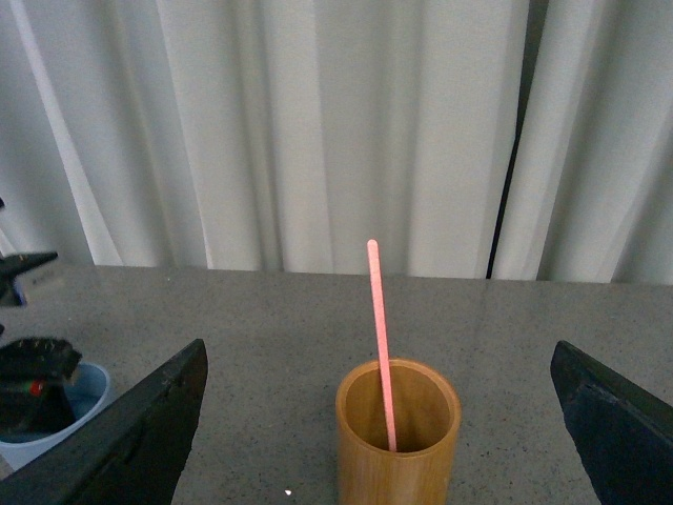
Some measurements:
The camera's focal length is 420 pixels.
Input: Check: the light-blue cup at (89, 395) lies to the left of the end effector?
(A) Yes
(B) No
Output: (A) Yes
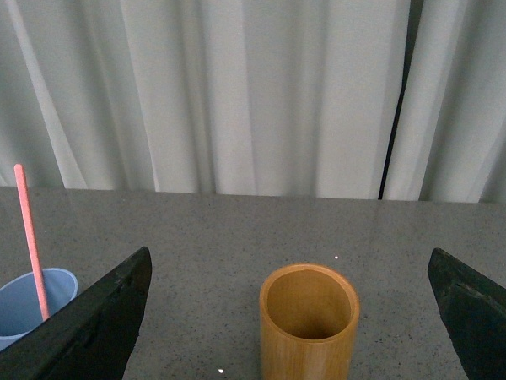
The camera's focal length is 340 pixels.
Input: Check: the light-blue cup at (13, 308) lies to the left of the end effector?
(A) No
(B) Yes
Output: (B) Yes
